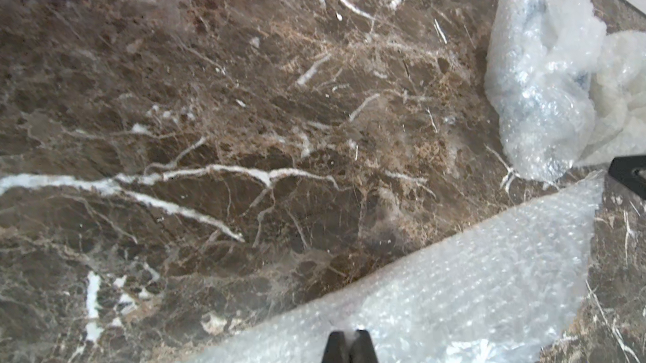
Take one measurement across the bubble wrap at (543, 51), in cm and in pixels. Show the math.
Physical size ≈ 10.8 cm
Opposite edges: (489, 45), (598, 59)
Size in pixels = √((598 − 489)² + (59 − 45)²) = 110 px
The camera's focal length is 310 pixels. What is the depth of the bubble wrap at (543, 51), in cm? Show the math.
Depth = focal length × physical size / size in pixels = 310 × 10.8 / 110 = 30.4 cm
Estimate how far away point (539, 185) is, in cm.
36.9
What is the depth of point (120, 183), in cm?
20.3
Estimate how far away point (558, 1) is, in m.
0.293
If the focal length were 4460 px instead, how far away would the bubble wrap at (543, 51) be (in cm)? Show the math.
Depth = focal length × physical size / size in pixels = 4460 × 10.8 / 110 = 437.9 cm
